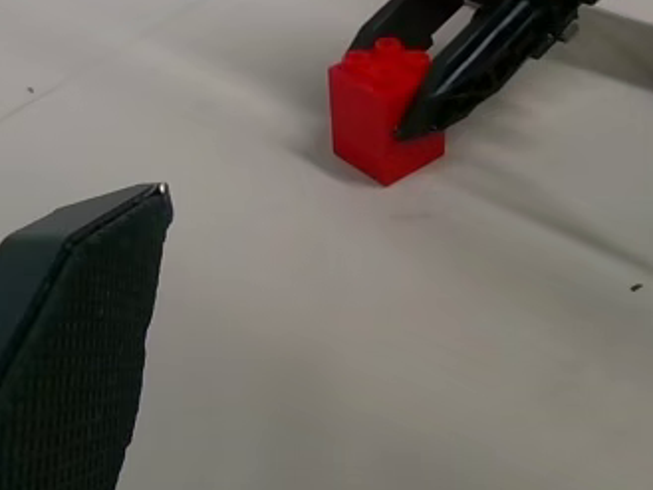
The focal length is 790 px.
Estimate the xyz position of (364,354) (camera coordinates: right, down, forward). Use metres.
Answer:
(0.011, 0.032, 0.233)

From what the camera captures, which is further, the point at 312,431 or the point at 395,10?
the point at 395,10

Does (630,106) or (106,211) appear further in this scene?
(630,106)

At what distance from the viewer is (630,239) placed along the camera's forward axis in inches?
10.39

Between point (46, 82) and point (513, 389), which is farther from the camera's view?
point (46, 82)

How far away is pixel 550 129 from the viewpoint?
1.046 ft

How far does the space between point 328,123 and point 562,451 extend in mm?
178

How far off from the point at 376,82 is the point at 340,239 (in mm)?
56

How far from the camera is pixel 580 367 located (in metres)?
0.22

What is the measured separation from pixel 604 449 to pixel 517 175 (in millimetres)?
124

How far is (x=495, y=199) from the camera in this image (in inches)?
11.31

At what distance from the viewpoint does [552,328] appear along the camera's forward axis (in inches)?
9.26

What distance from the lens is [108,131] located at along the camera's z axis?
0.34 metres

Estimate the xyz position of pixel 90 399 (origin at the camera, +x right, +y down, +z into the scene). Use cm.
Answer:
(-2.2, 1.5, 7.8)

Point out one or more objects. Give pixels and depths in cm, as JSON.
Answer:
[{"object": "red cube", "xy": [386, 108], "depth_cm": 26.6}]

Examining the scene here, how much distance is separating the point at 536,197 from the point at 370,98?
7.3 centimetres

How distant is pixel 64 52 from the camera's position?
403 mm

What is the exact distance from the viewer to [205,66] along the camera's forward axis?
383 millimetres
